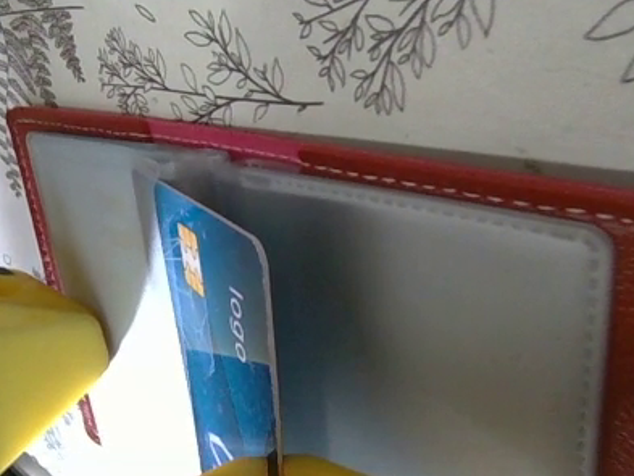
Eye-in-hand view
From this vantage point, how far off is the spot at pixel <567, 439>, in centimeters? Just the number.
8.5

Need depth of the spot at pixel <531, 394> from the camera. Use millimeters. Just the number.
86

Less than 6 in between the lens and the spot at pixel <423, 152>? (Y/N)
Y

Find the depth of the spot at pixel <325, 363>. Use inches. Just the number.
4.3

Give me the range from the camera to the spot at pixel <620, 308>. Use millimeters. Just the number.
74

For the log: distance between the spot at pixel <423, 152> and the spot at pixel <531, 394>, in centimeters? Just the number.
3.5

